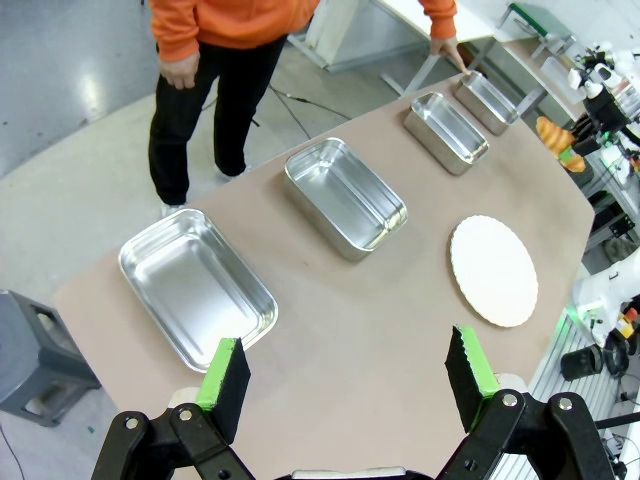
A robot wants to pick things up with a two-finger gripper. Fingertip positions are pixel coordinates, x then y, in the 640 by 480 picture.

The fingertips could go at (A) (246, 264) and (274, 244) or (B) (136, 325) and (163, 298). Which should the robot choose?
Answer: B

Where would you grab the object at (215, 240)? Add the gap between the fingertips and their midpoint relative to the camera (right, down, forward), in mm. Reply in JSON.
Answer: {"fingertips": [[209, 265], [238, 244]], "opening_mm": 50, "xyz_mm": [-125, 12, 462]}

